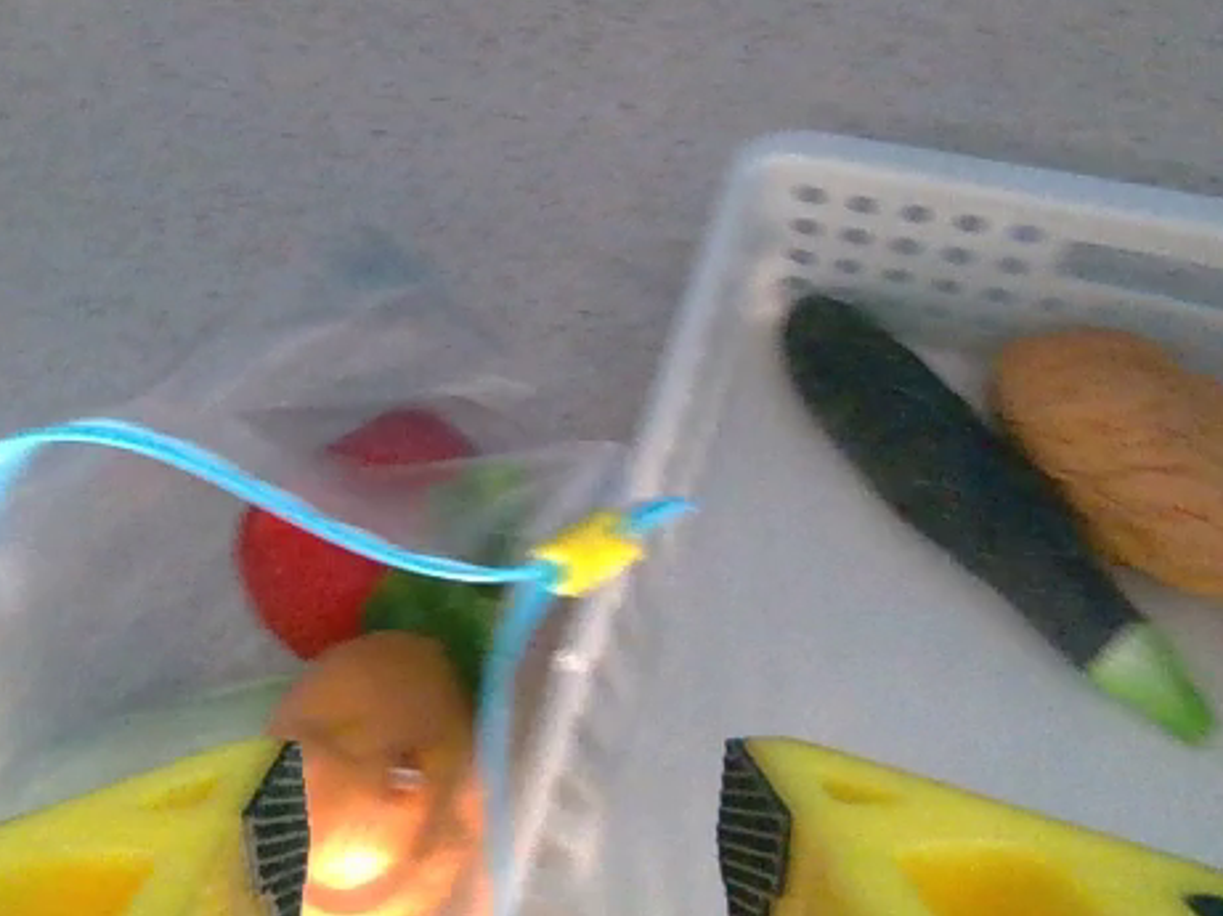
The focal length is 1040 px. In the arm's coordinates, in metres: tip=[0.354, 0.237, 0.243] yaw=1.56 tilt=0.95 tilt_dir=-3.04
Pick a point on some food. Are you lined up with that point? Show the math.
Food: pixel (1187, 487)
Where the gripper would land if lowered vertically: (639, 898)
Offset right in the image ≈ 0.152 m
Offset up in the image ≈ 0.094 m
Image right, in the arm's axes = (cos(yaw), sin(yaw)) = (cos(1.56), sin(1.56)) = (0.011, 1.000)
Image up, in the arm's axes = (-sin(yaw), cos(yaw)) = (-1.000, 0.011)
Move = offset right × image right + offset up × image up = 0.152 × (0.011, 1.000) + 0.094 × (-1.000, 0.011) = (-0.092, 0.153) m
New position = tip + move = (0.354, 0.237) + (-0.092, 0.153) = (0.262, 0.390) m
Distance to move = √((-0.092)² + 0.153²) = 0.179 m
Lined up (within 0.02 m)? 0.179 ≥ 0.02, so no
